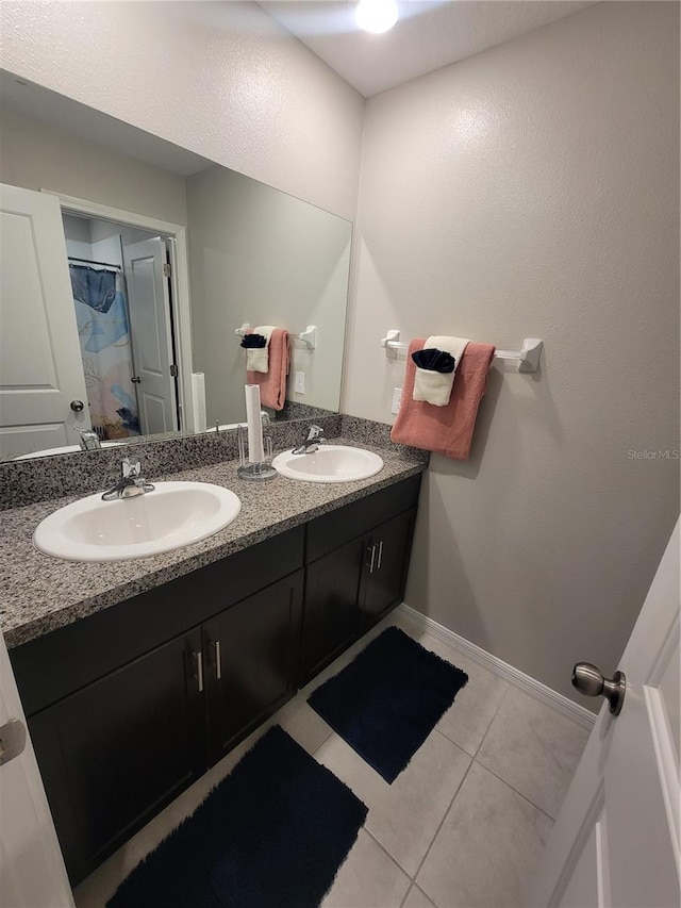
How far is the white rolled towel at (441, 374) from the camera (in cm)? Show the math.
Opposite edges: (440, 335), (440, 407)
Physical span: about 27.9 cm
Apparent span = 407 - 335 = 72 px
Focal length: about 360 px
Distance = focal length * physical span / apparent span = 360 * 27.9 / 72 = 139.5 cm
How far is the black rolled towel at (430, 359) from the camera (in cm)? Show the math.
Opposite edges: (411, 355), (455, 364)
Physical span: about 17.1 cm
Apparent span = sqrt((455 - 411)^2 + (364 - 355)^2) = 45 px
Distance = focal length * physical span / apparent span = 360 * 17.1 / 45 = 136.8 cm
